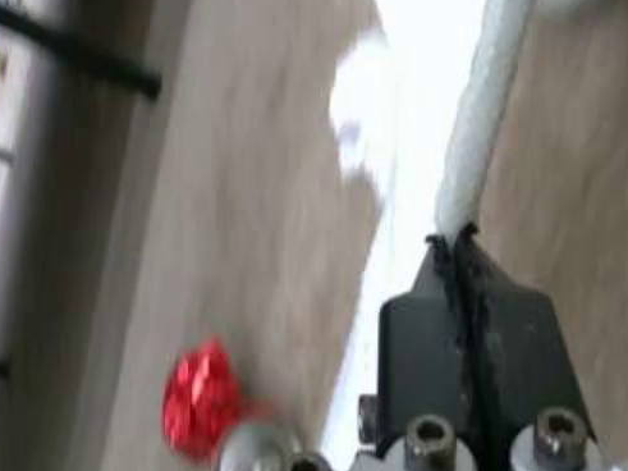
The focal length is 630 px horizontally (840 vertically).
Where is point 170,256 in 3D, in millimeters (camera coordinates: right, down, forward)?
(-133, 16, 612)

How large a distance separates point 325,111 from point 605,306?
0.235 meters

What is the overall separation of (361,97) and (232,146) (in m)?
0.195

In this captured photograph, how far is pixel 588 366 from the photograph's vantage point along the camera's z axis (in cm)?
21.2

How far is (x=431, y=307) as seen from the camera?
0.120 metres

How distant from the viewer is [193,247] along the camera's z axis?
0.569 meters

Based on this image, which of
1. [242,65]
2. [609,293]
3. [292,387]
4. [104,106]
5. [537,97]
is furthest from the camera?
[104,106]

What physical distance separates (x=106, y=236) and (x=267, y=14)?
408 millimetres

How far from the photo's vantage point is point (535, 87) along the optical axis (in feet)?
0.850

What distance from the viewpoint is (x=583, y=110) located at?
0.771 ft

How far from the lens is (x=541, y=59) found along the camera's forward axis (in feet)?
0.849

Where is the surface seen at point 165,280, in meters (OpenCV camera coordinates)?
(-0.138, 0.033, 0.615)

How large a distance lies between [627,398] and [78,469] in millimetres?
690

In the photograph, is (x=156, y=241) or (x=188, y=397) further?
(x=156, y=241)

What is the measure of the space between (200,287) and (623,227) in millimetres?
388

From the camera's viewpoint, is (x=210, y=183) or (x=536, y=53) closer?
(x=536, y=53)

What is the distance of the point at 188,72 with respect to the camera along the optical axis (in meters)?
0.669

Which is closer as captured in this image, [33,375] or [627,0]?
[627,0]

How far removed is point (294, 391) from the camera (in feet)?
1.246

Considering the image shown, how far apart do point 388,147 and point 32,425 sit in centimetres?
87.3

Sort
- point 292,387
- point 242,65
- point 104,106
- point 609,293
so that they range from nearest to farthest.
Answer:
point 609,293 → point 292,387 → point 242,65 → point 104,106

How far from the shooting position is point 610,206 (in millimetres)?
217

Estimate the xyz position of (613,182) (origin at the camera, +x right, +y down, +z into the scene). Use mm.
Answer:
(111, -15, 218)
